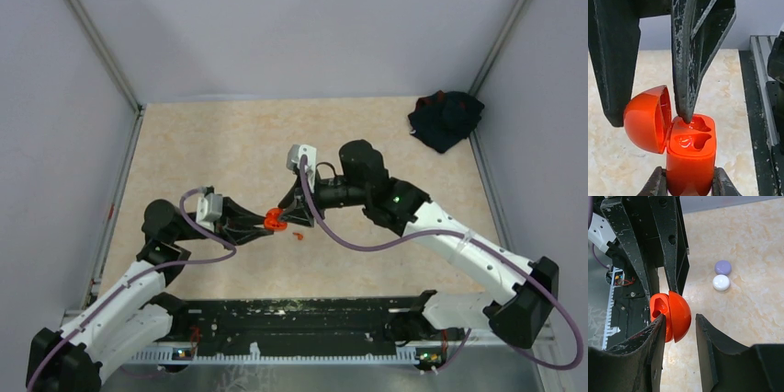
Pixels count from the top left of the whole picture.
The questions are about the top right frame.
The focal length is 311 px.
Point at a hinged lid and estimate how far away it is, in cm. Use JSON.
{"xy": [648, 118], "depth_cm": 11.6}
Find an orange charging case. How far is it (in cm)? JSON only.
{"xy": [690, 159], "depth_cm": 11.7}
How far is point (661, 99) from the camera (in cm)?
12.7
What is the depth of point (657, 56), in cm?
74.4
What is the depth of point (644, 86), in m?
0.66
